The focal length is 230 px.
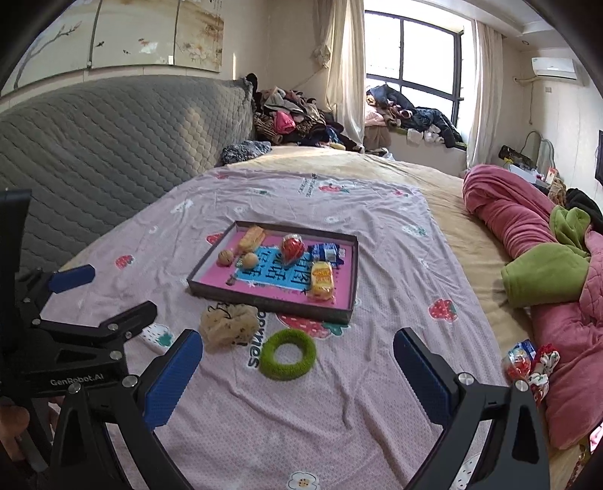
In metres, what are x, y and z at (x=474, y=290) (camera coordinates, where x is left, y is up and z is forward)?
(-0.406, -0.063, 0.422)

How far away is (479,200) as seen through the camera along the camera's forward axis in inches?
26.14

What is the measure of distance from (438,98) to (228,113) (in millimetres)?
3036

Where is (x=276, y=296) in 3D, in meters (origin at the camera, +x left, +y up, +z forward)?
(0.040, -0.059, 0.410)

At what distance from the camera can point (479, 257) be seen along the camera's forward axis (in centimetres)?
52.5

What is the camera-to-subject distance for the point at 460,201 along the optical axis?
0.879 meters

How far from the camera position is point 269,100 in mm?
1676

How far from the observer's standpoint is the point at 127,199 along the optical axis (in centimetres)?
66.9

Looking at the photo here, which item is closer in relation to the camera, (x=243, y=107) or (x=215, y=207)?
(x=215, y=207)

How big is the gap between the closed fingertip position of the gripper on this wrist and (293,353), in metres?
0.207

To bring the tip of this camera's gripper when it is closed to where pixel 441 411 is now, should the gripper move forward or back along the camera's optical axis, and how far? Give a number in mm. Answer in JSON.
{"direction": "back", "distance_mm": 70}

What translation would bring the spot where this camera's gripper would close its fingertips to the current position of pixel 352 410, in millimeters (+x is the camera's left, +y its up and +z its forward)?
(-65, -145, 111)

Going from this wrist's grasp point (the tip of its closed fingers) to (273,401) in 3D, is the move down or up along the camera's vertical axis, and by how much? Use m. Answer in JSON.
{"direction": "down", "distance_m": 0.136}

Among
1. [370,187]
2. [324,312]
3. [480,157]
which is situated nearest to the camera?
[324,312]

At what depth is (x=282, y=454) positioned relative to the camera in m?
0.194

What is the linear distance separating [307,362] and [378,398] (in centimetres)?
10.8

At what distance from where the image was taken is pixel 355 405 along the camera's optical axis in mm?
246

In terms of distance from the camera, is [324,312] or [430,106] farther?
[430,106]

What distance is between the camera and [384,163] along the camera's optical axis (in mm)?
1305

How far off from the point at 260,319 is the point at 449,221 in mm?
723

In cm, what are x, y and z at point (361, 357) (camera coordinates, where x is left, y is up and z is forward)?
(-9.0, -13.7, 30.9)

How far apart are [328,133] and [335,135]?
15.1 centimetres

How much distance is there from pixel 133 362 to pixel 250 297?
0.756 ft

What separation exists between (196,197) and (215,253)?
1.243 ft

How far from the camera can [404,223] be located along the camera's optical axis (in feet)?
2.068

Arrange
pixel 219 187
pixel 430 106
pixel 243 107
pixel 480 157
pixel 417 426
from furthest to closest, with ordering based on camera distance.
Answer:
pixel 430 106 > pixel 480 157 > pixel 243 107 > pixel 219 187 > pixel 417 426

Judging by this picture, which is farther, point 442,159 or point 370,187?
point 442,159
